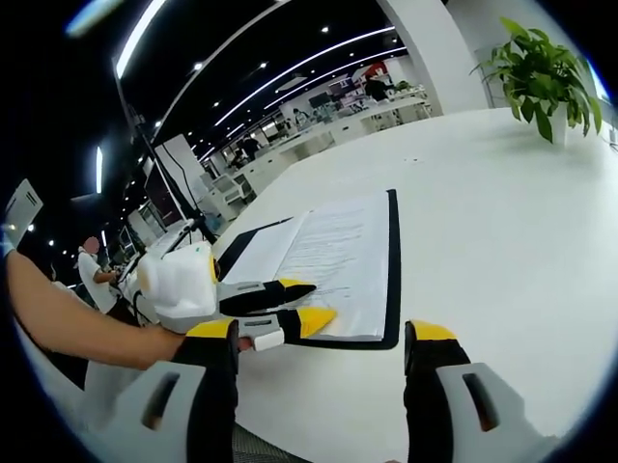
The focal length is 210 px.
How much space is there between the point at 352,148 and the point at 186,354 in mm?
941

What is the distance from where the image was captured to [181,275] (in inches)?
5.55

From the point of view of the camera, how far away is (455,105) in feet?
5.631

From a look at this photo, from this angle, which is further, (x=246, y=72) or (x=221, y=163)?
(x=221, y=163)

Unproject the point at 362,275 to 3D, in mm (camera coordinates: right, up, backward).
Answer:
(57, -50, -247)

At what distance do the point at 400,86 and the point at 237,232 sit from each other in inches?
221.94

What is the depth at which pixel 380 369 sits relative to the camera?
15.2 cm

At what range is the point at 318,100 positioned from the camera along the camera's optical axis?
482.4 centimetres

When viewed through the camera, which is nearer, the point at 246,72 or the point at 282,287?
the point at 282,287

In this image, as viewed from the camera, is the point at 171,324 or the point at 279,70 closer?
the point at 171,324

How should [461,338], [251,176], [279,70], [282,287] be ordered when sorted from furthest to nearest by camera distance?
[279,70], [251,176], [282,287], [461,338]

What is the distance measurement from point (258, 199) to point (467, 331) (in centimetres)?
89.9

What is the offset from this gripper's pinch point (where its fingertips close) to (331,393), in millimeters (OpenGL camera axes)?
(10, -89, -27)

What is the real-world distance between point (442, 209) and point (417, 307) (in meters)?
0.175

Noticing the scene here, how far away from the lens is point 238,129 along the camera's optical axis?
516.7cm

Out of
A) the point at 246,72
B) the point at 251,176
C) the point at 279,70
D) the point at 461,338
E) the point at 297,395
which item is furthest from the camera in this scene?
the point at 279,70

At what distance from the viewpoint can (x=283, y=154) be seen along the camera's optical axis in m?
2.689

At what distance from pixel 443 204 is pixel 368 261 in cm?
16.5

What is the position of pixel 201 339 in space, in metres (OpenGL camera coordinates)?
(-0.076, -0.068, -0.106)

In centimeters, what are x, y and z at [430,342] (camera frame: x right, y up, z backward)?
(7.6, -7.2, -10.7)

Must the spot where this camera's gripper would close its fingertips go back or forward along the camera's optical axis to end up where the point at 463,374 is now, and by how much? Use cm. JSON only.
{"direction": "back", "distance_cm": 5.9}

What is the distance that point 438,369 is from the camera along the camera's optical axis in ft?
0.258

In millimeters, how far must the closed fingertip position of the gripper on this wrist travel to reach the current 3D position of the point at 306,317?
79

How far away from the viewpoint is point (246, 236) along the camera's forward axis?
0.580m

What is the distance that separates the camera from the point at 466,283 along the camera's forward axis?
0.563 ft

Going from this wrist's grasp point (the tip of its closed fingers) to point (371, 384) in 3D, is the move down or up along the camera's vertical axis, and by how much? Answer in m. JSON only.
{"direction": "down", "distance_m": 0.074}
